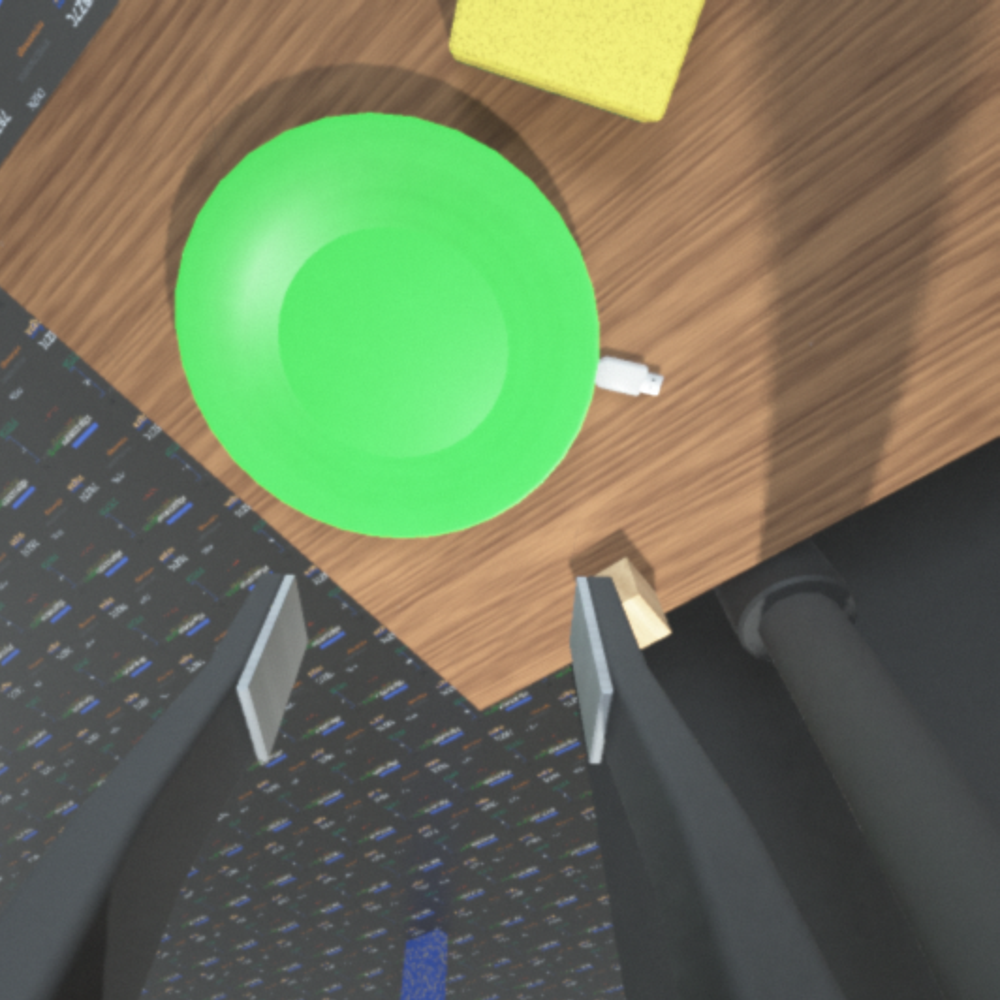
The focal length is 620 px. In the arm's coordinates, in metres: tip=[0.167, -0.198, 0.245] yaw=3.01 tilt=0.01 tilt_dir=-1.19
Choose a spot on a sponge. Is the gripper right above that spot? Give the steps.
Sponge: pixel (581, 47)
Where the gripper would land: (464, 328)
Gap right in the picture ≈ 0.055 m
Gap up in the picture ≈ 0.134 m
Picture right, in the arm's axes = (cos(yaw), sin(yaw)) = (cos(3.01), sin(3.01)) = (-0.991, 0.131)
Picture up, in the arm's axes = (-sin(yaw), cos(yaw)) = (-0.131, -0.991)
Move = gap right × picture right + gap up × picture up = 0.055 × (-0.991, 0.131) + 0.134 × (-0.131, -0.991) = (-0.072, -0.126) m
New position = tip + move = (0.167, -0.198) + (-0.072, -0.126) = (0.095, -0.324) m
Distance to move = √((-0.072)² + (-0.126)²) = 0.145 m
Lined up (within 0.02 m)? 0.145 ≥ 0.02, so no
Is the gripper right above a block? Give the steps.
Block: pixel (638, 602)
Where the gripper would land: (464, 328)
Gap right in the picture ≈ 0.123 m
Gap up in the picture ≈ -0.178 m
Picture right, in the arm's axes = (cos(yaw), sin(yaw)) = (cos(3.01), sin(3.01)) = (-0.991, 0.131)
Picture up, in the arm's axes = (-sin(yaw), cos(yaw)) = (-0.131, -0.991)
Move = gap right × picture right + gap up × picture up = 0.123 × (-0.991, 0.131) + (-0.178) × (-0.131, -0.991) = (-0.099, 0.193) m
New position = tip + move = (0.167, -0.198) + (-0.099, 0.193) = (0.068, -0.005) m
Distance to move = √((-0.099)² + 0.193²) = 0.217 m
Lined up (within 0.02 m)? 0.217 ≥ 0.02, so no
